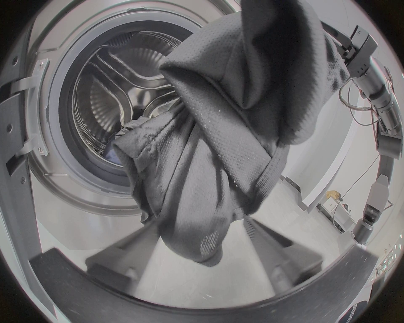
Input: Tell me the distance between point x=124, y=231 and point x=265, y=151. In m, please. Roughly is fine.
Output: Roughly 0.39 metres.
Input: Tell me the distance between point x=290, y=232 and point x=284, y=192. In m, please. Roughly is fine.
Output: Roughly 0.94 metres.
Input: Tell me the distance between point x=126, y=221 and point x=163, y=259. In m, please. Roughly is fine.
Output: Roughly 0.25 metres.
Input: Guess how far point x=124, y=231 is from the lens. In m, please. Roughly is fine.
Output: Somewhere near 0.25 metres.
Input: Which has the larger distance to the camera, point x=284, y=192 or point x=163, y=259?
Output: The farther one is point x=284, y=192.
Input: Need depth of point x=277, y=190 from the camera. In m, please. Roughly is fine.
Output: 1.39 metres or so.
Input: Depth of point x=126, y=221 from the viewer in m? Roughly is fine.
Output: I'd say 0.23 metres.
